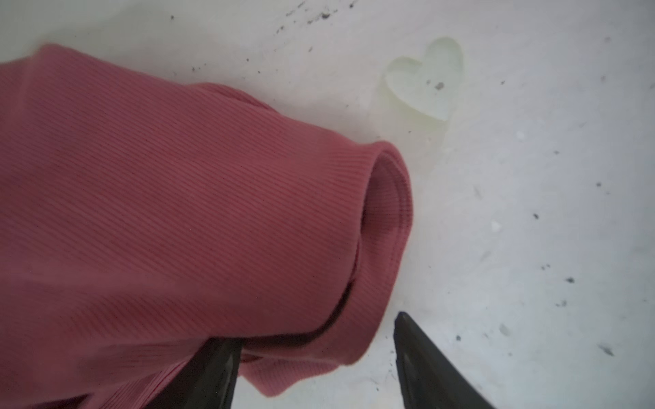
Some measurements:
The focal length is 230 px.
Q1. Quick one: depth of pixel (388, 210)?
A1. around 3.6 inches

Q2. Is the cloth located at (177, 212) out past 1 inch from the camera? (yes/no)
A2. yes

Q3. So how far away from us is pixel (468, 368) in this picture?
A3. around 4.1 inches

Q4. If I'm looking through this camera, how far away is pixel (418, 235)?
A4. around 4.2 inches

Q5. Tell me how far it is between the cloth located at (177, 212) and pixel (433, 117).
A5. around 4.3 inches

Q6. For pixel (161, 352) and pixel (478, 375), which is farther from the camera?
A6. pixel (478, 375)

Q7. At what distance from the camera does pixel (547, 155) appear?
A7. around 3.9 inches

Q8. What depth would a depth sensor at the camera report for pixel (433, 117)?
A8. around 4.1 inches

